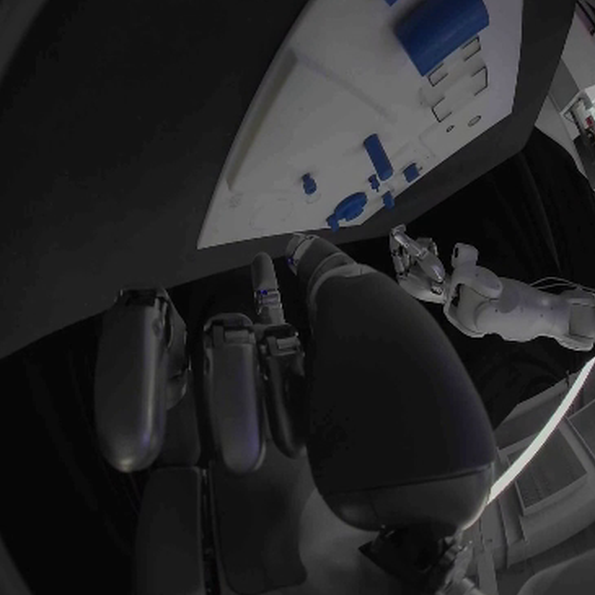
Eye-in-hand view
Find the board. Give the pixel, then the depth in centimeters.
(326, 110), 13.8 cm
